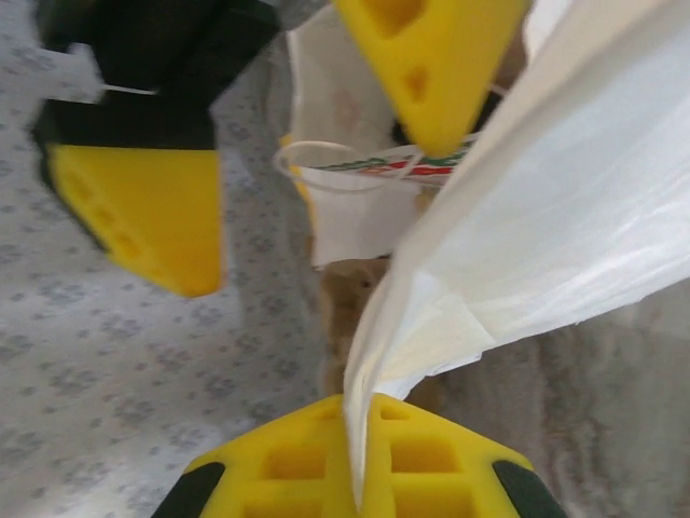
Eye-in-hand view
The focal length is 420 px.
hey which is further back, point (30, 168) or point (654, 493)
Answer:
Point (30, 168)
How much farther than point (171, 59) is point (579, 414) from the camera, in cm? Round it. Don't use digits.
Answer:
Thirty centimetres
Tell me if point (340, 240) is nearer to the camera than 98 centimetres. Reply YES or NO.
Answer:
YES
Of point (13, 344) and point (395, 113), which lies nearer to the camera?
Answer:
Point (395, 113)
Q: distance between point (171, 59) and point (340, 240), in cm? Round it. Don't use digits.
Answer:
Forty-eight centimetres
